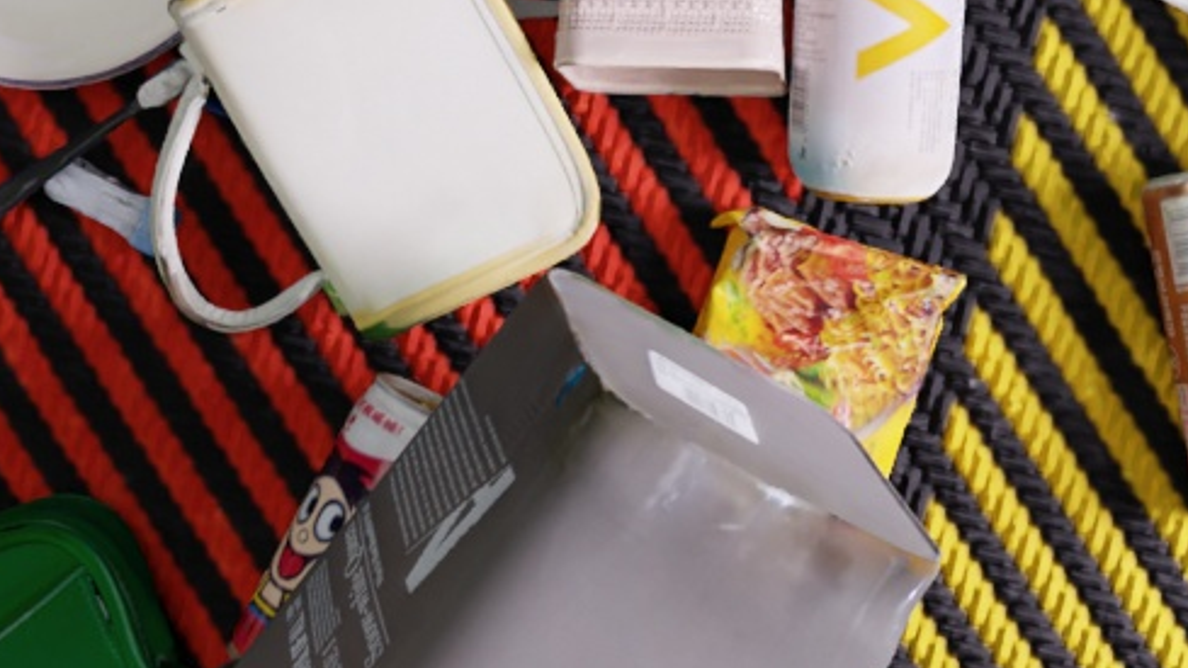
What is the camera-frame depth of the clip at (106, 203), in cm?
94.7
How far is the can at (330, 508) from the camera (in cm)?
93.4
